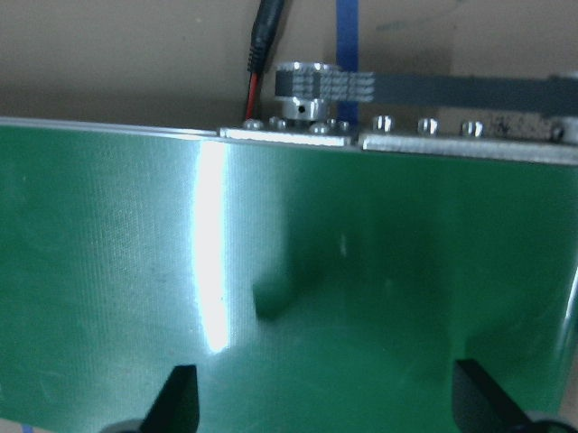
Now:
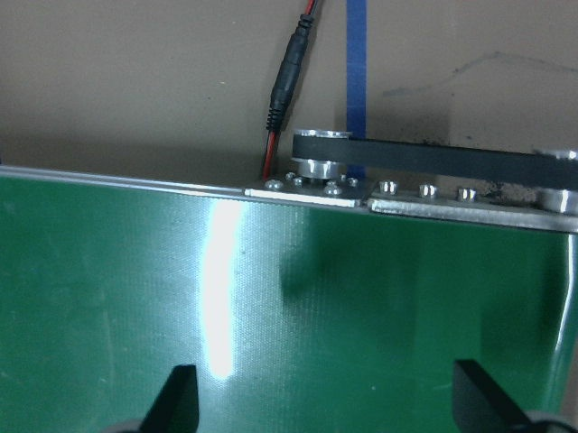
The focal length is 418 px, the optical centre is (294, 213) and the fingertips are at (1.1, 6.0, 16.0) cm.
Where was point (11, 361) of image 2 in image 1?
out of view
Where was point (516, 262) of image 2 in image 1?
[528, 202]
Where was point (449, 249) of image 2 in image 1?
[452, 189]
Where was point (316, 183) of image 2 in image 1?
[302, 125]
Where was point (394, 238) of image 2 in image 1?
[389, 179]
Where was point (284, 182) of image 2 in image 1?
[264, 122]
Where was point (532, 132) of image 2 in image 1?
[545, 67]
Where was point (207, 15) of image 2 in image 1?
out of view
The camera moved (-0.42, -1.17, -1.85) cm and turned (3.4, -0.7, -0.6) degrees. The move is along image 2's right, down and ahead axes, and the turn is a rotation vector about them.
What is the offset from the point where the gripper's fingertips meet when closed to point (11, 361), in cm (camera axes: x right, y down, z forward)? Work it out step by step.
Same point in image 1: out of view, so can't triangulate
Estimated depth: about 22.2 cm
Right of the camera: about -15.2 cm
Down from the camera: about 7.9 cm
Offset = (right, down, depth) - fingertips = (-15.2, 7.9, 22.2) - (1.1, 6.0, 16.0) = (-16.3, 1.9, 6.2) cm
Between the fingers? no
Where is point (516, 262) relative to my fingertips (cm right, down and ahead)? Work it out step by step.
Same point in image 1: (528, 202)
Lens distortion: small
Corrected for the turn = (528, 202) rotated by (-3.4, 0.7, 0.6) degrees = (535, 229)
Disparity in y = 229 - 262 = -33 px
Pixels from centre = 229 - 213 = 16 px
Depth = (focal length * move down - pixels from centre * move ahead) / disparity = (418 * (-1.17) - 16 * (-1.85)) / (-33) = (-489.06 - (-29.6)) / (-33) = -459.46 / (-33) = 13.9 cm
Right of the camera = (x - centre x) * depth / focal length = (516 - 294) * 13.9 / 418 = 7.4 cm
Down from the camera = (y - centre y) * depth / focal length = (262 - 213) * 13.9 / 418 = 1.6 cm
Offset = (right, down, depth) - fingertips = (7.4, 1.6, 13.9) - (1.1, 6.0, 16.0) = (6.3, -4.4, -2.1) cm
Between the fingers? no
